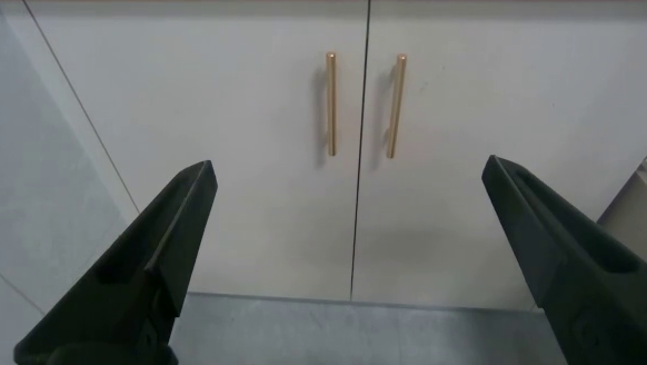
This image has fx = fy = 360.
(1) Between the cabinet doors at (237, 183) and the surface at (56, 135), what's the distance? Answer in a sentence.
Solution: They're about 252 mm apart.
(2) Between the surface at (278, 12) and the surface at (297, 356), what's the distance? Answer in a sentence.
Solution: They're about 718 mm apart.
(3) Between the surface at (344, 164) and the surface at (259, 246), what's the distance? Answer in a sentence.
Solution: They're about 257 mm apart.
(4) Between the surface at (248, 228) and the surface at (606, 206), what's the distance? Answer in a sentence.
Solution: They're about 592 mm apart.
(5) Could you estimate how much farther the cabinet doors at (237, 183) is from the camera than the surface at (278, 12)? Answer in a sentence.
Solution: The cabinet doors at (237, 183) are 182 mm farther back.
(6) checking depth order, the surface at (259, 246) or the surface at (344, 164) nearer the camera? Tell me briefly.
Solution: Looks like the surface at (344, 164).
